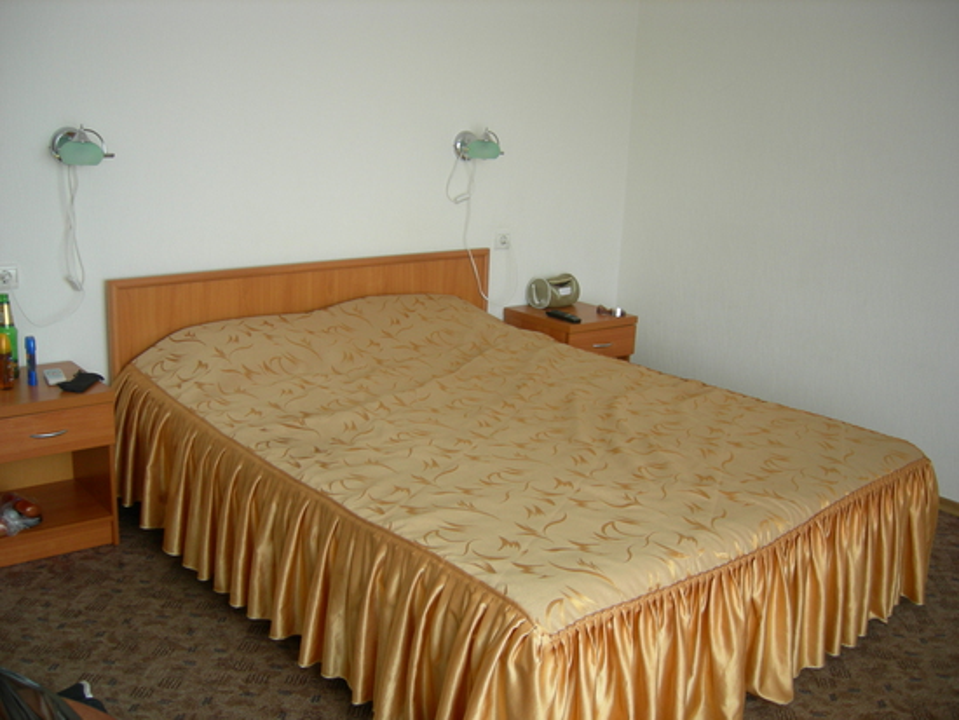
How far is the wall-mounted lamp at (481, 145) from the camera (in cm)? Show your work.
Opposite edges: (453, 148), (500, 144)
Actual span ≈ 19.8 cm
Apparent span = √((500 − 453)² + (148 − 144)²) = 47 px
Focal length ≈ 1000 px
Distance from the camera = focal length × actual span ÷ apparent span = 1000 × 19.8 ÷ 47 = 421.3 cm
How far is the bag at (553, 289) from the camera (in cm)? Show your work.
Opposite edges: (526, 296), (579, 287)
Actual span ≈ 24.7 cm
Apparent span = √((579 − 526)² + (296 − 287)²) = 54 px
Distance from the camera = focal length × actual span ÷ apparent span = 1000 × 24.7 ÷ 54 = 457.4 cm
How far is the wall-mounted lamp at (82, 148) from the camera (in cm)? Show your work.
Opposite edges: (53, 155), (114, 153)
Actual span ≈ 19.9 cm
Apparent span = √((114 − 53)² + (155 − 153)²) = 61 px
Distance from the camera = focal length × actual span ÷ apparent span = 1000 × 19.9 ÷ 61 = 326.2 cm
